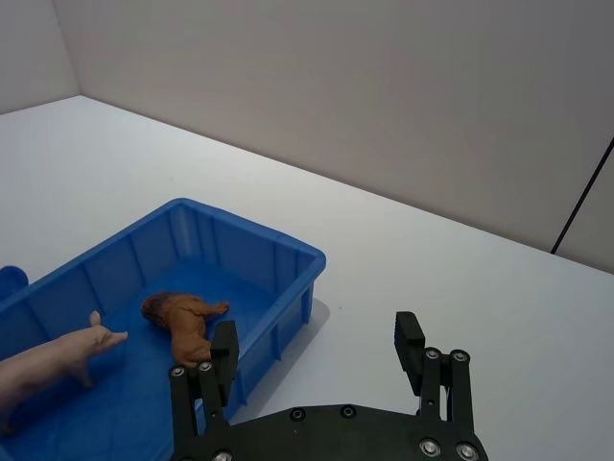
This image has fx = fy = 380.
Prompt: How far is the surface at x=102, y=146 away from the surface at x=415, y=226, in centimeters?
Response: 52.6 centimeters

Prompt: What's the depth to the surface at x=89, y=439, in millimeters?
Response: 265 millimeters

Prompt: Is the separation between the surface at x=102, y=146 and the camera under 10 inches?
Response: nope

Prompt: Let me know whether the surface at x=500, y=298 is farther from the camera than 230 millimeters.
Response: yep

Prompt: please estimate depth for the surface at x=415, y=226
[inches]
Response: 19.1 inches

